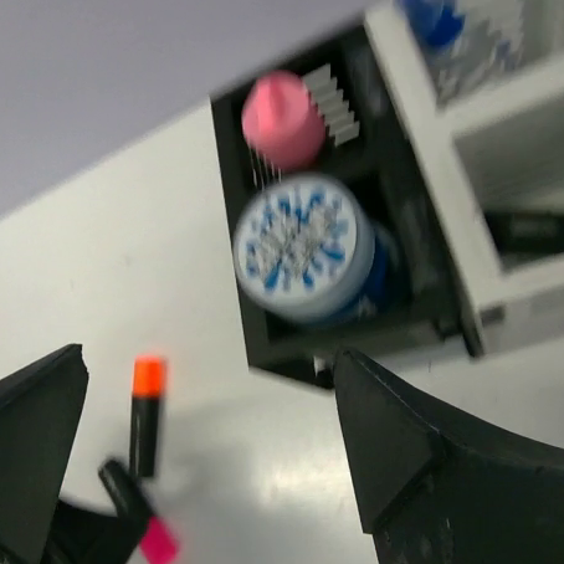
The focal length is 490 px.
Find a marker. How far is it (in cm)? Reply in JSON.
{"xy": [159, 547], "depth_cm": 38.5}
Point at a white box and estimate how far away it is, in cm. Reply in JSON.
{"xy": [523, 142], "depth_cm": 24.4}
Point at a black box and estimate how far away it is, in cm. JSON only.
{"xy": [374, 164], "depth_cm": 25.1}
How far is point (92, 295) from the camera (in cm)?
52.2
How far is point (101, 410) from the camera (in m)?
0.471
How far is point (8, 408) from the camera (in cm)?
9.7
